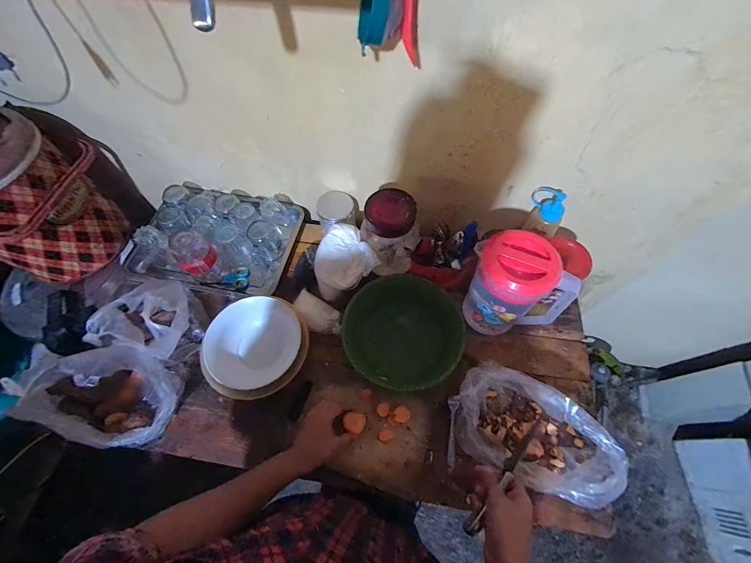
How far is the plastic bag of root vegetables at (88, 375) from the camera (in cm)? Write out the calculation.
Endpoints: (0, 384), (183, 384)
Real size ~ 33.8 cm
Size in the image = 183 - 0 = 183 px
Focal length ~ 320 px
Depth = focal length * real size / size in the image = 320 * 33.8 / 183 = 59.1 cm
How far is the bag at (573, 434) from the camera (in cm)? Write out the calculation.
Endpoints: (449, 410), (629, 463)
Real size ~ 33.3 cm
Size in the image = sqrt((629 - 449)**2 + (463 - 410)**2) = 188 px
Depth = focal length * real size / size in the image = 320 * 33.3 / 188 = 56.7 cm
